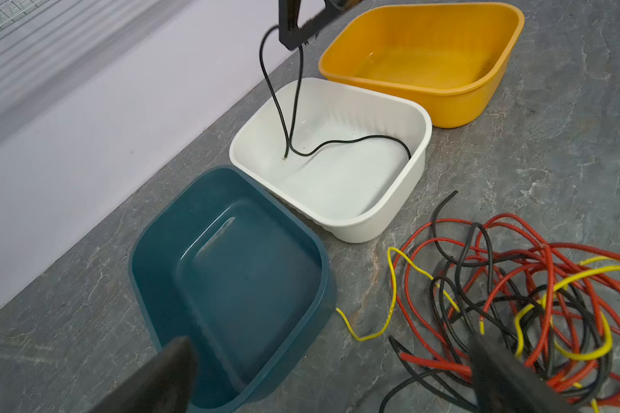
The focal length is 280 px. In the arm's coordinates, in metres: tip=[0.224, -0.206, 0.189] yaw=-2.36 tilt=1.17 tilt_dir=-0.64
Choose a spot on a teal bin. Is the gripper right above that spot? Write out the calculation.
Teal bin: at (232, 274)
Where the gripper would land: (396, 401)
Offset right in the picture: about -0.179 m
Offset up in the picture: about 0.127 m
Picture right, in the arm's axes = (cos(yaw), sin(yaw)) = (cos(-2.36), sin(-2.36)) = (-0.710, -0.704)
Picture up, in the arm's axes = (-sin(yaw), cos(yaw)) = (0.704, -0.710)
Move = offset right * picture right + offset up * picture up = -0.179 * (-0.710, -0.704) + 0.127 * (0.704, -0.710) = (0.216, 0.036) m
Target = tip + move = (0.224, -0.206) + (0.216, 0.036) = (0.440, -0.170) m
Length of the move = sqrt(0.216^2 + 0.036^2) = 0.219 m
Lined up (within 0.02 m)? 0.219 >= 0.02, so no
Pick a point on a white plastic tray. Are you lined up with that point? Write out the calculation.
White plastic tray: at (350, 186)
Where the gripper would land: (396, 401)
Offset right in the picture: about -0.021 m
Offset up in the picture: about 0.210 m
Picture right, in the arm's axes = (cos(yaw), sin(yaw)) = (cos(-2.36), sin(-2.36)) = (-0.710, -0.704)
Picture up, in the arm's axes = (-sin(yaw), cos(yaw)) = (0.704, -0.710)
Move = offset right * picture right + offset up * picture up = -0.021 * (-0.710, -0.704) + 0.210 * (0.704, -0.710) = (0.163, -0.134) m
Target = tip + move = (0.224, -0.206) + (0.163, -0.134) = (0.387, -0.340) m
Length of the move = sqrt(0.163^2 + (-0.134)^2) = 0.211 m
Lined up (within 0.02 m)? 0.211 >= 0.02, so no
